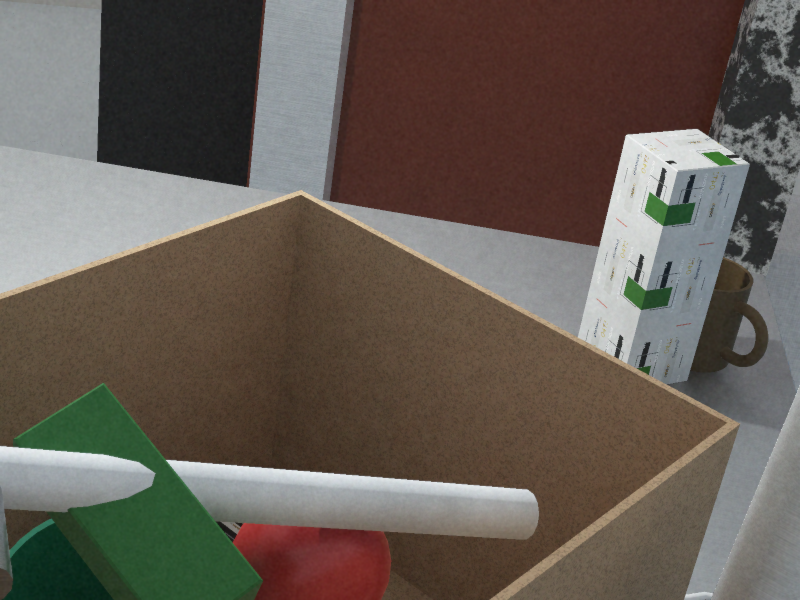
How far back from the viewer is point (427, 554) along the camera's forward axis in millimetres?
832

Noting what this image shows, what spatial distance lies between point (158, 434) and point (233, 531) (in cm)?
10.5

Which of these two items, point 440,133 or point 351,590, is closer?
point 351,590

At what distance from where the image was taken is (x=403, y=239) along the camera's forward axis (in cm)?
126.0

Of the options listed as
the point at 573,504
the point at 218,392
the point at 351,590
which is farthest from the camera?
the point at 218,392

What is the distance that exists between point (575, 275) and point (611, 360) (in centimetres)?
55.7

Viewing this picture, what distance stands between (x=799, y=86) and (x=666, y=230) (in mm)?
1079

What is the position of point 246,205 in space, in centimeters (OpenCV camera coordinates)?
(-14.4, -8.8, 127.6)

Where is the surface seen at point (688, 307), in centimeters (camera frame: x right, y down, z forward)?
(22.5, 0.6, 106.6)

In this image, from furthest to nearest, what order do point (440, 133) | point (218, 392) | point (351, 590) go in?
point (440, 133)
point (218, 392)
point (351, 590)

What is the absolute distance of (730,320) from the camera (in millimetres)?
1106

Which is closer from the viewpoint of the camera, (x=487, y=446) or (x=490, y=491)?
(x=490, y=491)

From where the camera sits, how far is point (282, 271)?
2.715 ft

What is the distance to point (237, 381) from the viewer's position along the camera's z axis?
0.84m

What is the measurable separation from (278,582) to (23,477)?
0.451 ft

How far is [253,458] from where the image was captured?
0.89 metres

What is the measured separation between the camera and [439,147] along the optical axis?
2.19 metres

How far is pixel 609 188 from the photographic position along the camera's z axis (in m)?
2.20

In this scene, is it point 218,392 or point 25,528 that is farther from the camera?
point 218,392

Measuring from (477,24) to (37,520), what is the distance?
1474 mm

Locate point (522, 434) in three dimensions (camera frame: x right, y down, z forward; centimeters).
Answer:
(6.7, 7.4, 75.0)

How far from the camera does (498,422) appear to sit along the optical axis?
759 millimetres

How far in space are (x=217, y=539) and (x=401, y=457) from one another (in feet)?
0.88
